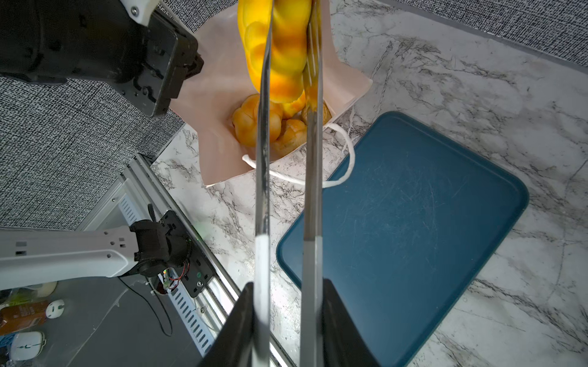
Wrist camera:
**Question:** fingertips to the blue tray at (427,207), forward component along the gripper's axis only?
**Answer:** 25.0 centimetres

**Question:** How big is the sideways gap from the hand to the blue tray, and which way?
**Answer:** 25.3 centimetres right

